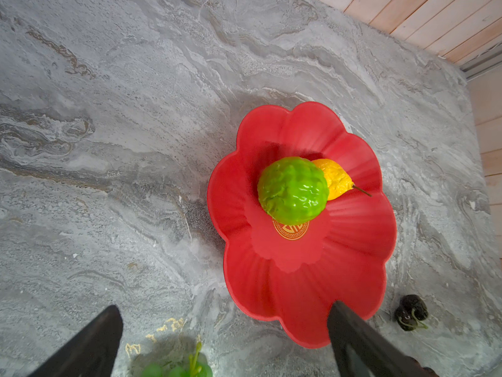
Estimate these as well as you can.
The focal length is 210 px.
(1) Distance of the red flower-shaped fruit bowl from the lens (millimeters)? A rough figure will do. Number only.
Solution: 272
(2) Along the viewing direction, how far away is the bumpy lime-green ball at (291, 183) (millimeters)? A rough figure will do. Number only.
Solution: 214
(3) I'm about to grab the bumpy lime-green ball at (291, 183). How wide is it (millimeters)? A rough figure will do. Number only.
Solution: 73
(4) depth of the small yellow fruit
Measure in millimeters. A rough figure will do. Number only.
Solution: 250
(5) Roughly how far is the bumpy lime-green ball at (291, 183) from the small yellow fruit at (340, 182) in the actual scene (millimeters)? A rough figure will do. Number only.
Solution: 78
